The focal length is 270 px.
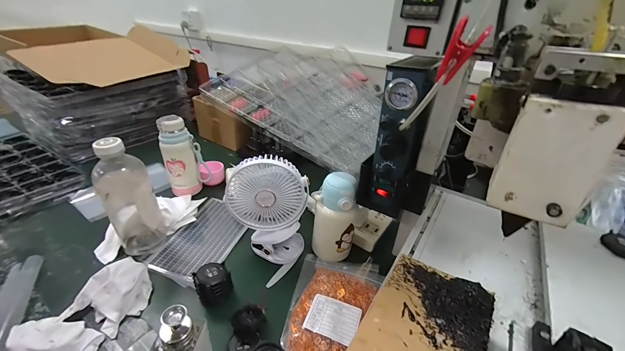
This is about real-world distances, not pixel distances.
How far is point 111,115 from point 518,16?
3.261 feet

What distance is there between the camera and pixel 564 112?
182 millimetres

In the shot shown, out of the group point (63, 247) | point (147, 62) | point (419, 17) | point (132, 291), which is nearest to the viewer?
point (419, 17)

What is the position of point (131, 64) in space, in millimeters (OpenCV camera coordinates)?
(-790, -484, 1192)

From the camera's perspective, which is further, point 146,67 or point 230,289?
point 146,67

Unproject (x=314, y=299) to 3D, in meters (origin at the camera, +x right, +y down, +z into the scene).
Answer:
(0.003, 0.205, 0.451)

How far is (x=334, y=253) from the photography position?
1.755 ft

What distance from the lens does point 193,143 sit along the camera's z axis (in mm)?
655

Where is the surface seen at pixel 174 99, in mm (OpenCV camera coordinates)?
(-502, -278, 995)

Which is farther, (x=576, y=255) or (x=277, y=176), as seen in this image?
(x=277, y=176)

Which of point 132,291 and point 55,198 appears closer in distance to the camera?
point 132,291

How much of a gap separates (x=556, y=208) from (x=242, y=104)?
57.1cm

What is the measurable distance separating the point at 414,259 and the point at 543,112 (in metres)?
0.248

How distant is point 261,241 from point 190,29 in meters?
1.356

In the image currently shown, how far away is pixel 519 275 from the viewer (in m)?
0.366

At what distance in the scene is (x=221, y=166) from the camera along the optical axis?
0.758m

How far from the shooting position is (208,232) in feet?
1.987

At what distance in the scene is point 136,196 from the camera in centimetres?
48.4

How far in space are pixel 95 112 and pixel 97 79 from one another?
45.1 cm

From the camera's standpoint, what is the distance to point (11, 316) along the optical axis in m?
0.408

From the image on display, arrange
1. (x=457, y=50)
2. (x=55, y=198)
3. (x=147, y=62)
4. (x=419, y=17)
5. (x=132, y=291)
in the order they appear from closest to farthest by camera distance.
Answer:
(x=457, y=50), (x=419, y=17), (x=132, y=291), (x=55, y=198), (x=147, y=62)

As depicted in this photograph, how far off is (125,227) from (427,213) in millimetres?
584

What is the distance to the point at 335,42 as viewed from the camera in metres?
1.445
